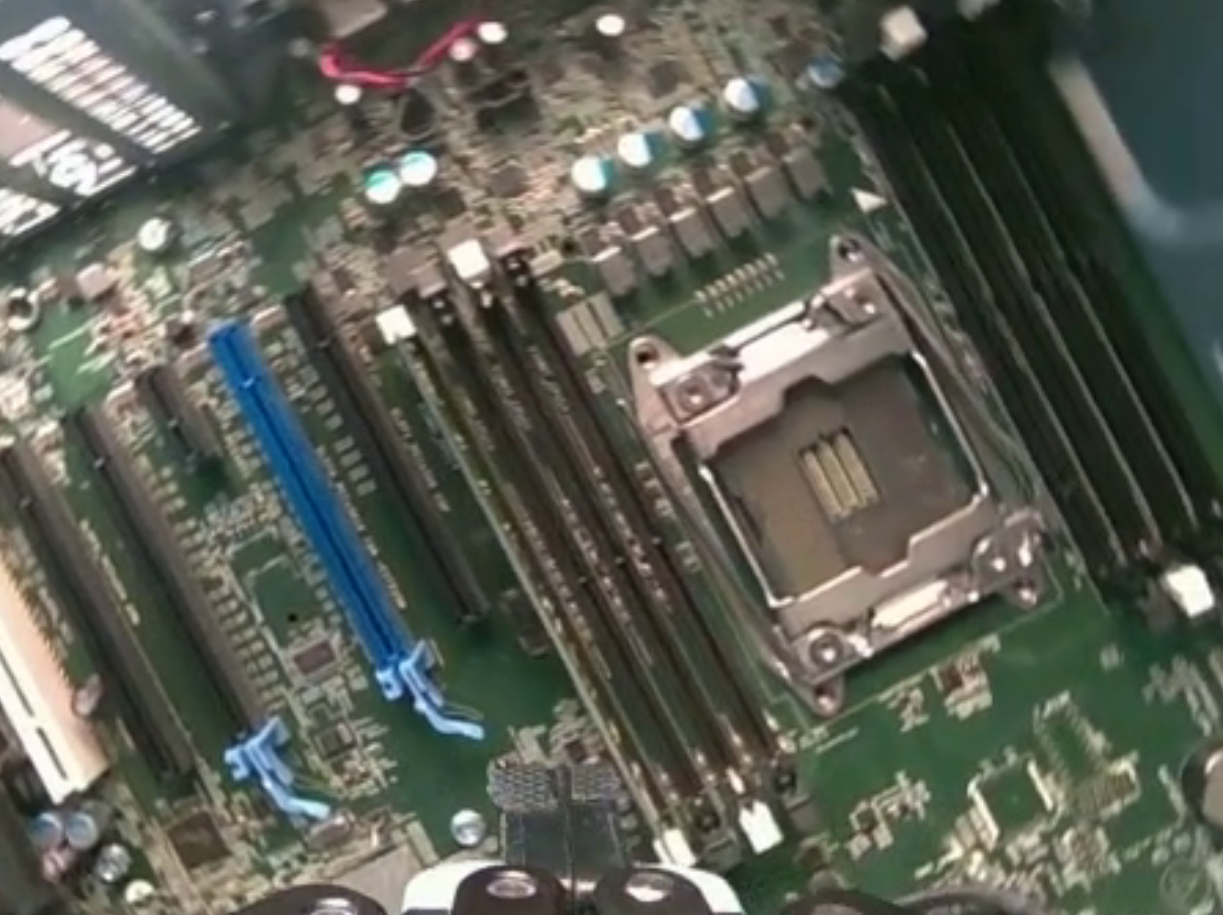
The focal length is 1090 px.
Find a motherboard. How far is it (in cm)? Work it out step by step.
Pixel: (614, 399)
Edge pixels: (27, 823), (1130, 264)
Apparent size = √((1130 - 27)² + (823 - 264)²) = 1237 px
Actual size ≈ 30.8 cm
Depth = focal length × actual size / apparent size = 1090 × 30.8 / 1237 = 27.1 cm
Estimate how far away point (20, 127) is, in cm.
21.0
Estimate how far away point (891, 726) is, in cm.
27.0
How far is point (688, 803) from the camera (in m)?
0.263
